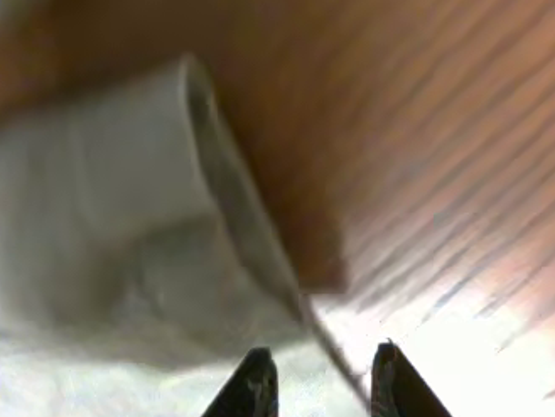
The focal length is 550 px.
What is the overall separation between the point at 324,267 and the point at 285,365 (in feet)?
0.07

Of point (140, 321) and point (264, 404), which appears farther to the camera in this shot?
point (140, 321)

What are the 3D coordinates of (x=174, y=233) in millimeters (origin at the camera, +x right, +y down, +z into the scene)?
(-19, 5, 106)

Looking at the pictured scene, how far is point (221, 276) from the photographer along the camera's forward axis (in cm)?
10.8

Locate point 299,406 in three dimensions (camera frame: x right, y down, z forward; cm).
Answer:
(0.5, 4.1, 11.6)

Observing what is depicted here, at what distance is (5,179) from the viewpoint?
103mm

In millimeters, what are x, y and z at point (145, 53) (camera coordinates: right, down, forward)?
(-23, -27, 98)

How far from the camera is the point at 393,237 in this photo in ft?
0.35

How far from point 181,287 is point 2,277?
1.32 inches

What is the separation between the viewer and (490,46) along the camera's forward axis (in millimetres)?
96

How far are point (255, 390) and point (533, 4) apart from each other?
81 millimetres

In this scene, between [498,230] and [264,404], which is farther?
[498,230]

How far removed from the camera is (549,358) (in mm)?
113

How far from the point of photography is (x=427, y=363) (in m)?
0.11

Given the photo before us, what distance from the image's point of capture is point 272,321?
0.11 metres

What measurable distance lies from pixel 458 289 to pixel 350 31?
5.5 cm

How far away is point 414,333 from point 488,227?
0.03m

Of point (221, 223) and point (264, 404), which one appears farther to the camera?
point (221, 223)

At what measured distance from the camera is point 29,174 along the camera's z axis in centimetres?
10.3

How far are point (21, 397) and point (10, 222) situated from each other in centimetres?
3.7

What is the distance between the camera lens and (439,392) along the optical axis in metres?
0.12
